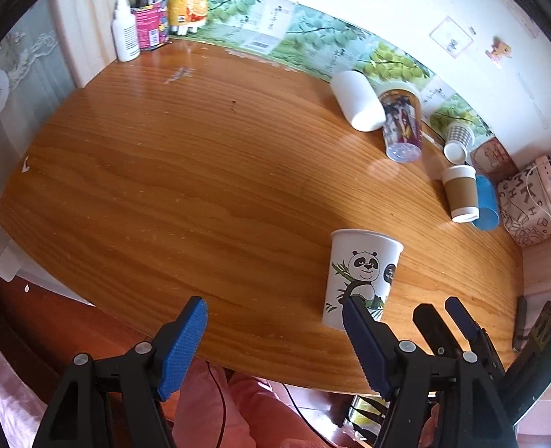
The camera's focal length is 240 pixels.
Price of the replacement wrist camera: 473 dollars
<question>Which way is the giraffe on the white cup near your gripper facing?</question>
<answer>The animal on that cup is a panda, not a giraffe.</answer>
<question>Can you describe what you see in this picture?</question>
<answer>My dark gripper fingers are over a wooden table with a panda-decorated cup standing near them and several other cups and containers along the far edge.</answer>
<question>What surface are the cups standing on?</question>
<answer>A wooden table</answer>
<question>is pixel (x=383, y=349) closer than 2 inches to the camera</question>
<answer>no</answer>
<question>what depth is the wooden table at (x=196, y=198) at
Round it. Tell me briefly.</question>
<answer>9 inches from the camera.</answer>
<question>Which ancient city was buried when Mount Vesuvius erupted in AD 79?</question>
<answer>Pompeii</answer>
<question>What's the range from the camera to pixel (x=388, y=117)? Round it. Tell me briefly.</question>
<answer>12 inches from the camera.</answer>
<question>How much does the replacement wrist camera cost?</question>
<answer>473 dollars</answer>
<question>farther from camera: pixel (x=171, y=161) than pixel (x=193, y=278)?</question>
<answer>yes</answer>
